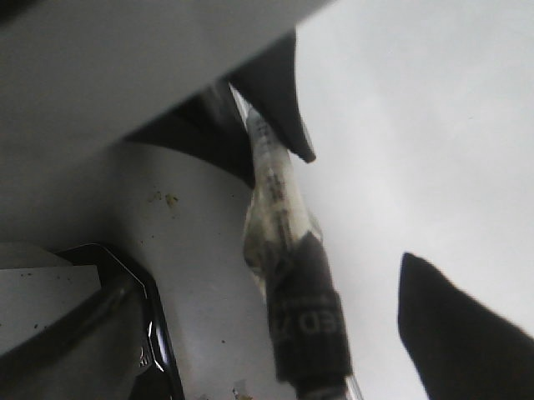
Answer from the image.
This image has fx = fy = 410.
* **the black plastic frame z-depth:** 894 millimetres
